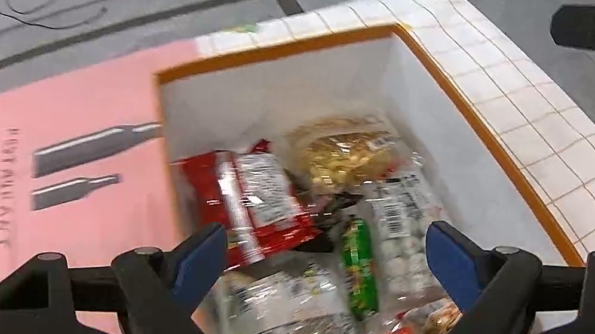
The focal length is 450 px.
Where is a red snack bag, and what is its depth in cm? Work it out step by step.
Location: (242, 192)
Edges: (199, 218), (290, 185)
Apparent span = sqrt((290 - 199)^2 + (218 - 185)^2) = 97 px
Actual span: about 7.9 cm
Depth = focal length * actual span / apparent span = 450 * 7.9 / 97 = 36.6 cm
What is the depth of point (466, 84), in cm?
51.0
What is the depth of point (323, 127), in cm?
41.8
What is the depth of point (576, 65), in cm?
122.6
